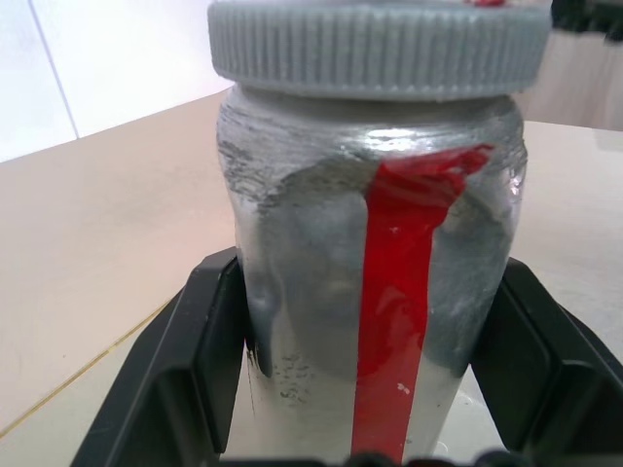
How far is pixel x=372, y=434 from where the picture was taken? ~7.7cm
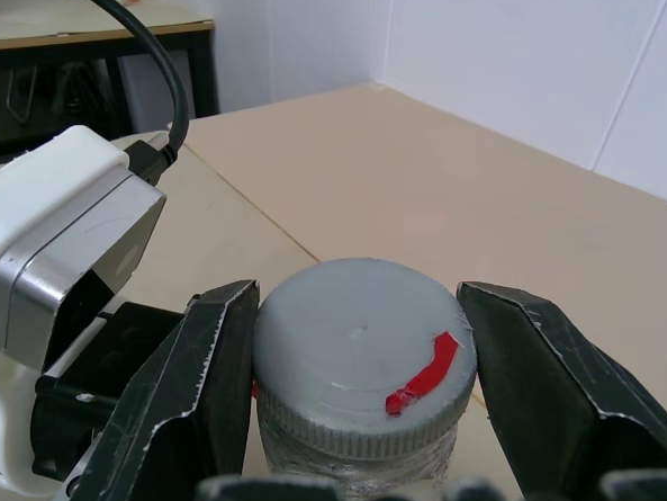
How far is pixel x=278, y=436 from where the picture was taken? ~8.3cm
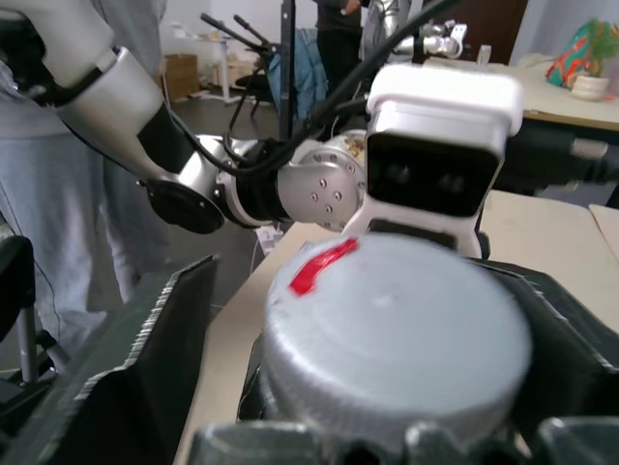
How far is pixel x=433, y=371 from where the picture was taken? ~6.2cm
